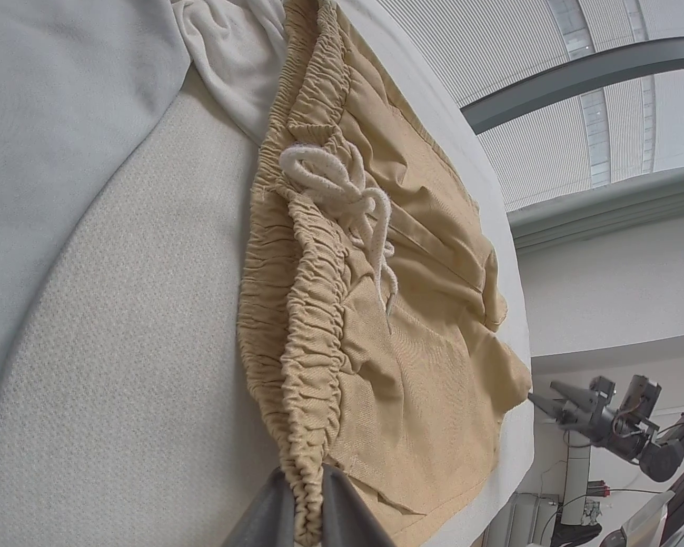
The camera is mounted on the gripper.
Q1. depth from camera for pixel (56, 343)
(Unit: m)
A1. 0.052 m

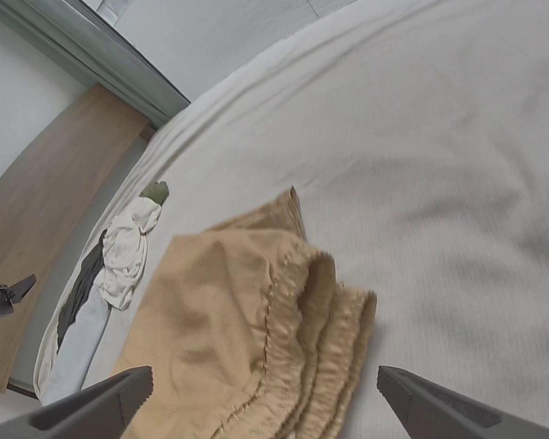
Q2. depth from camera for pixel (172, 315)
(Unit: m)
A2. 0.218 m

